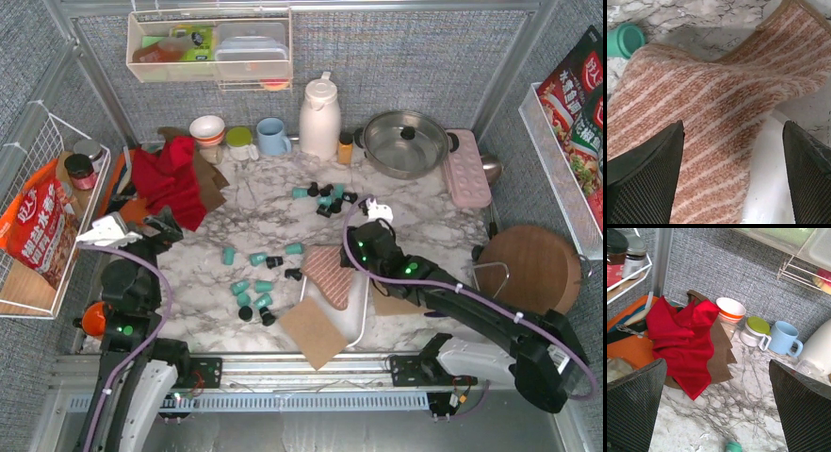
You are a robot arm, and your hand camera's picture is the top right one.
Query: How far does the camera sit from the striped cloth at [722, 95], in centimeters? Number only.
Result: 19
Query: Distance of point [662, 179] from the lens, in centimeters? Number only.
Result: 11
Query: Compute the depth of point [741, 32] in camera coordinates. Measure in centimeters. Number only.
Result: 26
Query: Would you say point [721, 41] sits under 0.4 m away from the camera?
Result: Yes.
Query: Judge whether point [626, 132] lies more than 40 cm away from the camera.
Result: No.
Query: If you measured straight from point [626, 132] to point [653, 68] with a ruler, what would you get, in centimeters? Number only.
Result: 5
